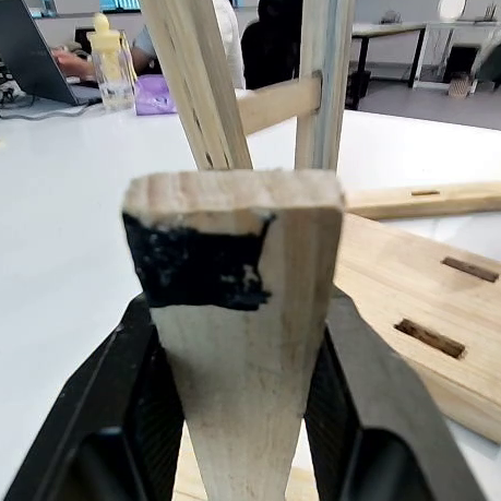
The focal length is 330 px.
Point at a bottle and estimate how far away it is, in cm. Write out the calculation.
Position in the image: (110, 54)
Edge pixels: (94, 64), (129, 57)
Size in the image = √((129 - 94)² + (64 - 57)²) = 36 px
True size ≈ 8.2 cm
Distance from the camera = focal length × true size / size in the image = 330 × 8.2 / 36 = 75.2 cm
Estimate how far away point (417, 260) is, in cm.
26.5
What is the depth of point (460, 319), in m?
0.214
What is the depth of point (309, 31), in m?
0.258
